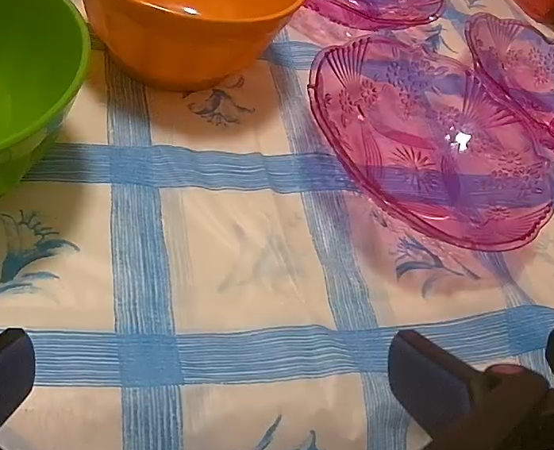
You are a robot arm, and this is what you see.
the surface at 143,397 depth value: 9.8 inches
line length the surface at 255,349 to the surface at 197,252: 2.3 inches
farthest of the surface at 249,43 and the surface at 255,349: The surface at 249,43
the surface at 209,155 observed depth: 13.6 inches
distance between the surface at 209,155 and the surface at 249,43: 2.8 inches
